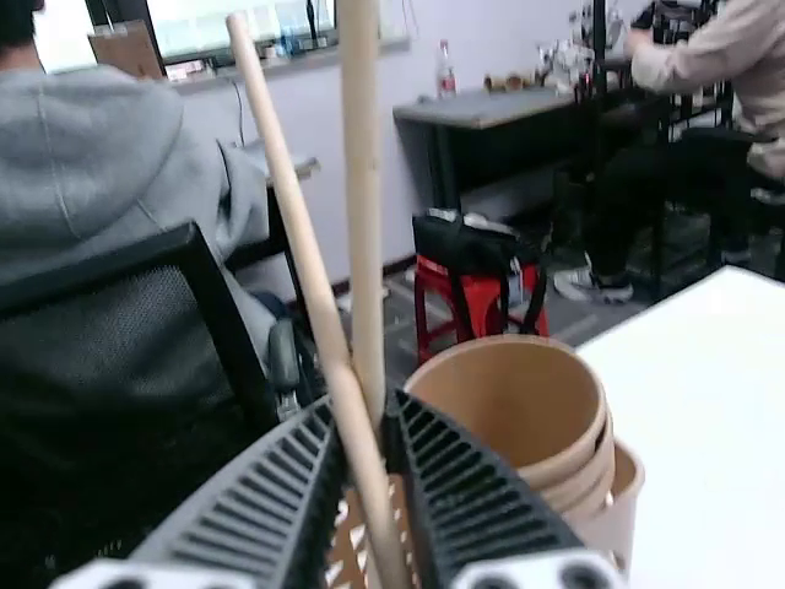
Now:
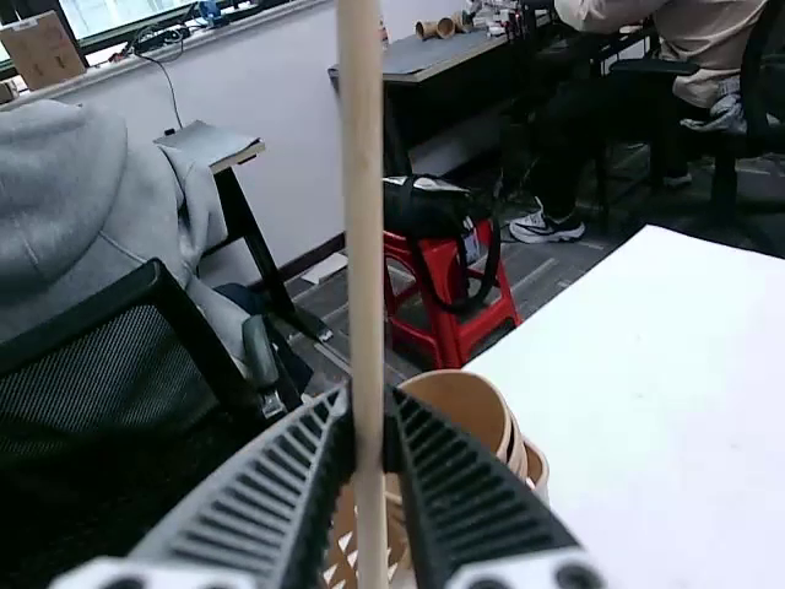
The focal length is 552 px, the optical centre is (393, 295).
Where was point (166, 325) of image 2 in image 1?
[190, 297]
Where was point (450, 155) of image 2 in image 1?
[503, 204]
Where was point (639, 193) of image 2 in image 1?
[695, 266]
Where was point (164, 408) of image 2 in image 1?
[175, 389]
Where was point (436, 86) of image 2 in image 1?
[497, 136]
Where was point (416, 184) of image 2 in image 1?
[466, 222]
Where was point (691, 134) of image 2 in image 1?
[760, 206]
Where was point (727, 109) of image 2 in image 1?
out of view
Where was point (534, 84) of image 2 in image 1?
[597, 142]
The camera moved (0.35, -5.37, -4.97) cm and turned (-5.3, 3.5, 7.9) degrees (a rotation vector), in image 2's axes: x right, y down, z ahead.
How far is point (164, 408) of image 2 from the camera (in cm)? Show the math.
In image 1: (175, 389)
Lens distortion: small
Corrected for the turn = (175, 389) rotated by (5.3, -3.5, -7.9) degrees = (150, 371)
Shift in y = 371 - 408 = -37 px
Pixels from centre = 371 - 295 = 76 px
Depth = (focal length * move down - pixels from centre * move ahead) / shift = (552 * (-5.37) - 76 * (-4.97)) / (-37) = (-2964.24 - (-377.72)) / (-37) = -2586.52 / (-37) = 69.9 cm
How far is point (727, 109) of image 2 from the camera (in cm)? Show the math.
In image 1: out of view, so can't triangulate
Estimated depth ≈ 140.6 cm
